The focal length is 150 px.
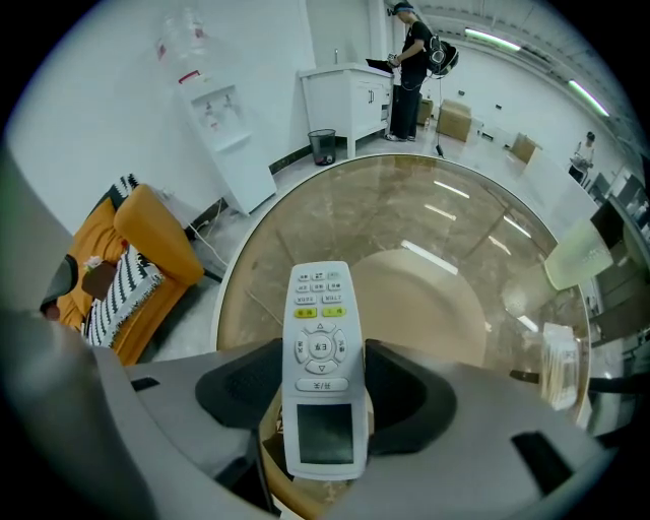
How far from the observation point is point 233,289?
16.1 centimetres

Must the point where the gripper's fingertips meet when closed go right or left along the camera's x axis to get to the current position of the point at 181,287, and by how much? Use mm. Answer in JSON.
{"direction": "left", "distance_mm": 601}

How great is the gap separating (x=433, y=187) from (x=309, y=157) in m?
1.476

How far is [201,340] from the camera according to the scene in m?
0.580

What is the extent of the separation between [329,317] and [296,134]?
5.480ft

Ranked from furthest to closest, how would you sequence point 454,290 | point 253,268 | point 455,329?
1. point 454,290
2. point 455,329
3. point 253,268

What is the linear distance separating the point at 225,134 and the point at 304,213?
32.81 inches

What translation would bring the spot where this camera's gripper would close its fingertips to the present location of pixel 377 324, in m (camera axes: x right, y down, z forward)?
(0.140, 0.094, 0.254)

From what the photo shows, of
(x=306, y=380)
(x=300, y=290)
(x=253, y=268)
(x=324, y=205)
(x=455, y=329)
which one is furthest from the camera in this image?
(x=455, y=329)

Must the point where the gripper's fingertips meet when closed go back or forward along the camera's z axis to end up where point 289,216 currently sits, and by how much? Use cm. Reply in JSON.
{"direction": "forward", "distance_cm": 13.3}

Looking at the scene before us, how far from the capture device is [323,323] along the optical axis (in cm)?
9.7

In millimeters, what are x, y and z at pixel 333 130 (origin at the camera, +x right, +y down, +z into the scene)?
(81, -1134, 1045)

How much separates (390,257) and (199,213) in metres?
1.294

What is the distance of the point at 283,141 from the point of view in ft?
3.712

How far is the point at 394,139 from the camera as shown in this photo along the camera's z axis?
4.972 feet

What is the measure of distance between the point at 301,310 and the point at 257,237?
0.459 feet

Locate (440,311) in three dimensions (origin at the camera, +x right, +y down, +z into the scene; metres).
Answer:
(0.310, 0.121, 0.345)

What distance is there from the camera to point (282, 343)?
0.304 ft

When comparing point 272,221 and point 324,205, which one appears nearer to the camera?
point 272,221

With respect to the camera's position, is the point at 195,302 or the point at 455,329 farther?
the point at 195,302

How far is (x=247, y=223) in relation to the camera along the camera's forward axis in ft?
3.069

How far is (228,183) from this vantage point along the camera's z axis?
74.3cm

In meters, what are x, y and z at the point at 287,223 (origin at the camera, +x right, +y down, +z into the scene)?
(-0.058, -0.067, 0.240)

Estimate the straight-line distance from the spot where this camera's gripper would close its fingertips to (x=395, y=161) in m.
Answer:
0.359

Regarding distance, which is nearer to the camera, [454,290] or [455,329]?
[455,329]

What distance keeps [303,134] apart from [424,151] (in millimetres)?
1335

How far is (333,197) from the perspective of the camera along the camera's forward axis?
281 millimetres
